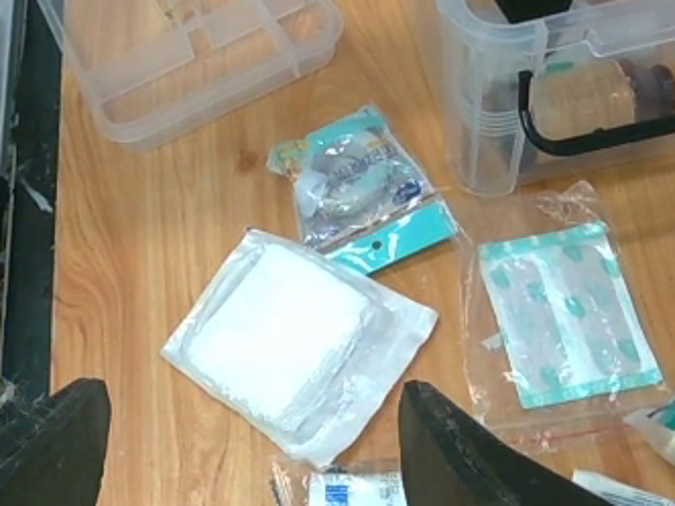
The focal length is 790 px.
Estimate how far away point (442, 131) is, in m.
0.442
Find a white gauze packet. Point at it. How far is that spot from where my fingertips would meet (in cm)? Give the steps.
Where the fingertips would meet: at (250, 401), depth ~ 14.9 cm
White gauze packet: at (293, 338), depth ~ 38.4 cm
Forward = object depth - fingertip depth = 38.4 - 14.9 = 23.5 cm
Right of the fingertips ~ 1.1 cm
Down from the fingertips ~ 0.0 cm
Total distance = sqrt(forward**2 + right**2 + down**2) = sqrt(23.5**2 + 1.1**2 + 0.0**2) = 23.5 cm
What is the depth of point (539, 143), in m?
0.348
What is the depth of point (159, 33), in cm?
51.2
